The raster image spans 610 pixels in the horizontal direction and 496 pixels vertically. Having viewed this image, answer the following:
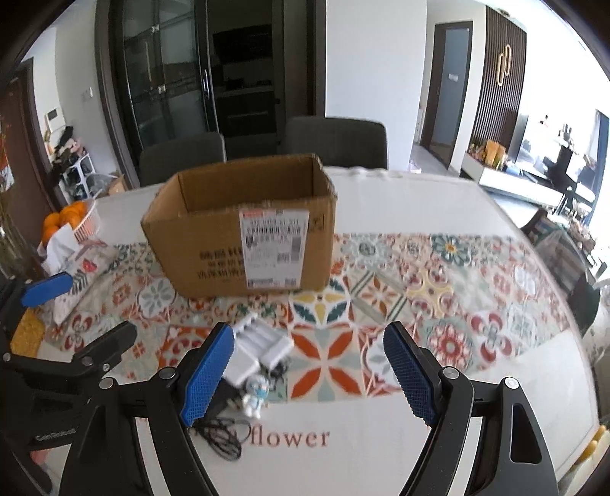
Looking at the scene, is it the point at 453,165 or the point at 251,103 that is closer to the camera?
the point at 453,165

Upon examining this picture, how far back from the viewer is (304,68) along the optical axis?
44.82 inches

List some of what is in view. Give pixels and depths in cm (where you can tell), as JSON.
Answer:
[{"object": "tangled cable", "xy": [225, 438]}, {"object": "white battery charger", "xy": [263, 339], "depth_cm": 28.8}, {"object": "small blue-and-white figurine", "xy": [255, 397], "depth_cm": 22.7}, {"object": "open cardboard box", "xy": [244, 228], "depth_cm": 25.1}, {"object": "black adapter", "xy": [225, 400], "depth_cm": 21.8}]

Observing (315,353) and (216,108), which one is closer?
(315,353)

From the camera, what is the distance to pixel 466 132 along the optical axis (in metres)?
1.923

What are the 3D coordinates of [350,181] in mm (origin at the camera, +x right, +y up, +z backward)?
(112, 215, -592)

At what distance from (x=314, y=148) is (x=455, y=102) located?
11.389ft

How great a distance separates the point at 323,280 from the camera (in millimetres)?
333

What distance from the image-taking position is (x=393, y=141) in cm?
134.6

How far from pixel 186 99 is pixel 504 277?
6.002ft

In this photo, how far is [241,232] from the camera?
0.255m

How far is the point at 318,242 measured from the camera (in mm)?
279

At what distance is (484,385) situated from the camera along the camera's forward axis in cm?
6.3

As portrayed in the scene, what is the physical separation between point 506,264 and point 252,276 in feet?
1.700

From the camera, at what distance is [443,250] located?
0.411 m

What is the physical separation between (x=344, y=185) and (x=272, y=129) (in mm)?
2970

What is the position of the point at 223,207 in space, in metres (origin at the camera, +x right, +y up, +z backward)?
(-0.148, 0.096, -0.385)

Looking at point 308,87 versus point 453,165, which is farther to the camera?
point 453,165
